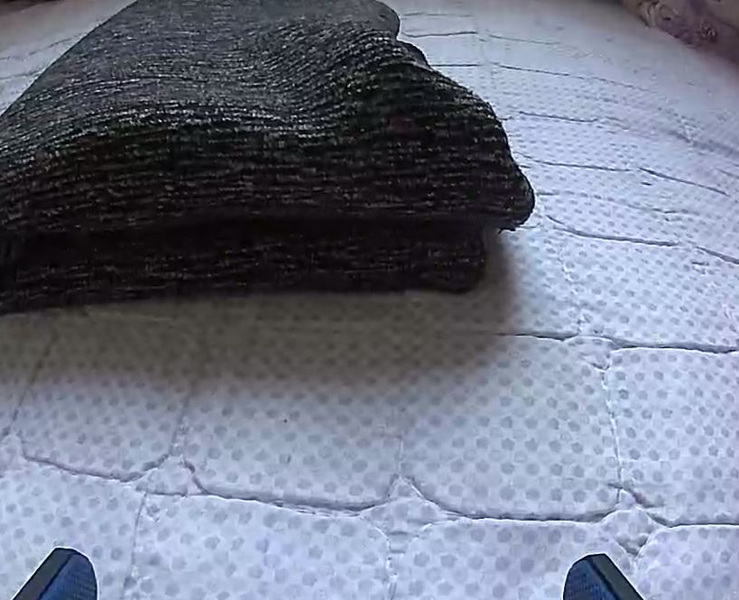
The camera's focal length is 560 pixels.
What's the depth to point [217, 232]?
Approx. 8.6 in.
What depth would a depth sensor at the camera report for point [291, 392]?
Approx. 7.5 in.
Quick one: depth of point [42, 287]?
Approx. 8.5 in.
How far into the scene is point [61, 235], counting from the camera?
Approx. 8.5 in.
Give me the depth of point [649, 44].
Approx. 20.8 in.
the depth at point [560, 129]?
Approx. 13.5 in.
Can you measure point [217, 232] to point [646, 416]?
Approx. 7.1 in.
